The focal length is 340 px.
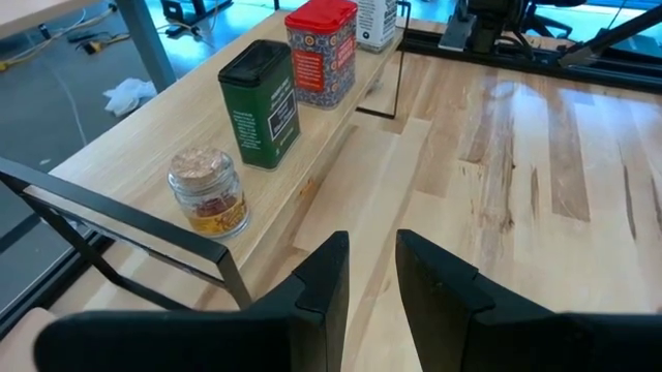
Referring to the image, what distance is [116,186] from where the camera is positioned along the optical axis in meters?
0.263

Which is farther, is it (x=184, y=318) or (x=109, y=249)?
(x=109, y=249)

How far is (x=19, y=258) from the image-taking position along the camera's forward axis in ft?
4.070

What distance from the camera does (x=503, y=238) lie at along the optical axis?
15.85 inches

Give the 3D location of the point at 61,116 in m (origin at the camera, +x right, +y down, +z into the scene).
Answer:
(-1.513, -0.411, 1.843)

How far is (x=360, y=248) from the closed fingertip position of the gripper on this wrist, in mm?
292

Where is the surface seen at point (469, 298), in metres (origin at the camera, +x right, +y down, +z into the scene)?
(0.025, 0.020, 0.062)

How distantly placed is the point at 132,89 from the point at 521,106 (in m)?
2.044

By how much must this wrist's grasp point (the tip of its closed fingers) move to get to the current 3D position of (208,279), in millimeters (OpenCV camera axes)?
(-91, 39, 108)

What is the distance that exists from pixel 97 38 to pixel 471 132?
299.3 centimetres

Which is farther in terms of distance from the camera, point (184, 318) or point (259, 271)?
point (259, 271)

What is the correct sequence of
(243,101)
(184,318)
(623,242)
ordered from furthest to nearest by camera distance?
(623,242) > (243,101) > (184,318)

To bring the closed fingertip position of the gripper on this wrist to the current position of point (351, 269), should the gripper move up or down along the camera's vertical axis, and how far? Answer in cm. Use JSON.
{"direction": "down", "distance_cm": 7.0}

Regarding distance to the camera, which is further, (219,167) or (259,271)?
(259,271)

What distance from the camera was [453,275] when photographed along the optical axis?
7.3 centimetres

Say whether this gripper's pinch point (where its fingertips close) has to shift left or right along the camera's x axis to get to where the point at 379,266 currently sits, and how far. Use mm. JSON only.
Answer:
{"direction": "right", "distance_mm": 42}

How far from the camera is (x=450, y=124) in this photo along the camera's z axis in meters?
0.553

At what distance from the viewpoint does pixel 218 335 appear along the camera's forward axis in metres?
0.035

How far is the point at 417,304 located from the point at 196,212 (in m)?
0.164

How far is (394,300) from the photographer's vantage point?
35.3cm

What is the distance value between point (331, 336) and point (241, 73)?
0.649ft

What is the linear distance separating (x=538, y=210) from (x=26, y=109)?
2.540m

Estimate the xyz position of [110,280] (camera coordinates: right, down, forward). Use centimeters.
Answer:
(-24.7, 10.0, 36.8)

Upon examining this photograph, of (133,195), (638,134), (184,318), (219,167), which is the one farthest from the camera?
(638,134)

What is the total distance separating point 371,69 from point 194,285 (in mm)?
314

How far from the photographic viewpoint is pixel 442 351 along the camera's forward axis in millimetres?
66

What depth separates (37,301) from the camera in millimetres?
350
